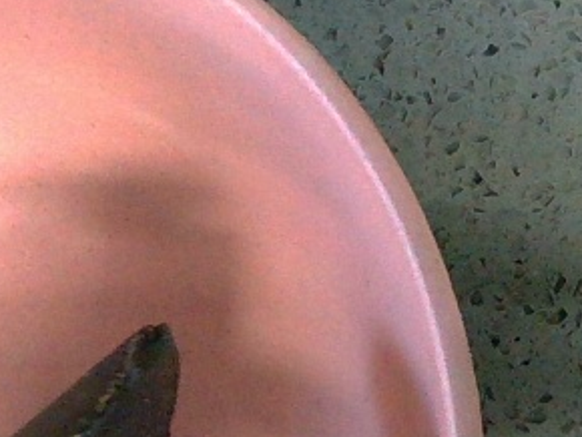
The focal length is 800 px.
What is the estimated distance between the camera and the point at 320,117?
88mm

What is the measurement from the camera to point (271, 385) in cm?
12.8

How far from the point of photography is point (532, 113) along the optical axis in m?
0.14

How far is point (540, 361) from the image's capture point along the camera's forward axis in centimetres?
13.3

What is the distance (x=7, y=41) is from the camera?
0.400 ft

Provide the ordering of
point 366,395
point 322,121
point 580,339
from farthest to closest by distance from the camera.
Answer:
point 580,339 > point 366,395 > point 322,121

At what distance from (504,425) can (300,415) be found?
0.04 metres

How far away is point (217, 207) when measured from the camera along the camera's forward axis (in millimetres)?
129

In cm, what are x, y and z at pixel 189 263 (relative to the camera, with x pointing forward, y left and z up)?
(13.5, 1.6, -0.7)

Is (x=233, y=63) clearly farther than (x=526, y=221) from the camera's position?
No

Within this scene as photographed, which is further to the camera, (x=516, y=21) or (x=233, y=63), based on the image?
(x=516, y=21)

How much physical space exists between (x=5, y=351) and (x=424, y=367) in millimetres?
85

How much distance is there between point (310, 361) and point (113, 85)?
0.05 m

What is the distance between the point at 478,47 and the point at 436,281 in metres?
0.08

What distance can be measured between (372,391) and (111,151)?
0.190 ft

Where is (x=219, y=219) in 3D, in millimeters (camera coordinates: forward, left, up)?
(130, 11, 0)

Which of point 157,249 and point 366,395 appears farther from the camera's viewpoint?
point 157,249

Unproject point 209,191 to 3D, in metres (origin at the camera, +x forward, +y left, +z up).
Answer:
(0.128, 0.012, 0.004)

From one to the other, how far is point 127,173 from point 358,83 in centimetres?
4.5

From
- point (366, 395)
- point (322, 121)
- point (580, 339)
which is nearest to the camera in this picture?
point (322, 121)

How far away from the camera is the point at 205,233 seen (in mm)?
132

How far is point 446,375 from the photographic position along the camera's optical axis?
0.262 ft

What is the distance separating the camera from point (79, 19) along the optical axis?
0.369ft
